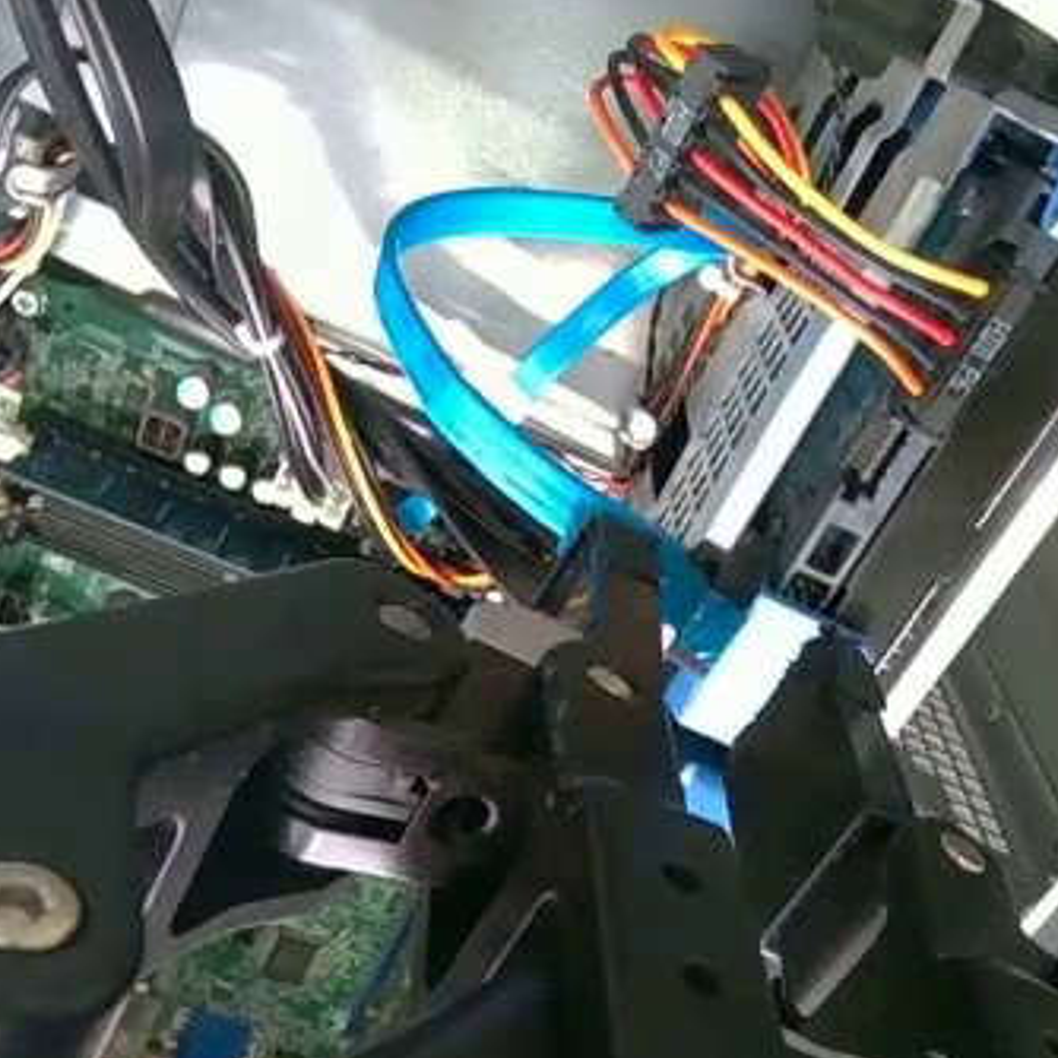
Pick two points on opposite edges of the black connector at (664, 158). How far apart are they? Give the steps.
Actual span ≈ 2.6 cm
Edge pixels: (621, 216), (744, 51)
Span in pixels = √((744 − 621)² + (216 − 51)²) = 206 px
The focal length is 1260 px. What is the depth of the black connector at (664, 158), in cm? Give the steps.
Distance from the camera = focal length × actual span / span in pixels = 1260 × 2.6 / 206 = 15.9 cm
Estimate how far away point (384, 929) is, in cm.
41.6
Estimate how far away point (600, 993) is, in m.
0.077
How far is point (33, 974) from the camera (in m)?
0.063
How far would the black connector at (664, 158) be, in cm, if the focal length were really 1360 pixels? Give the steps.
Distance from the camera = focal length × actual span / span in pixels = 1360 × 2.6 / 206 = 17.2 cm
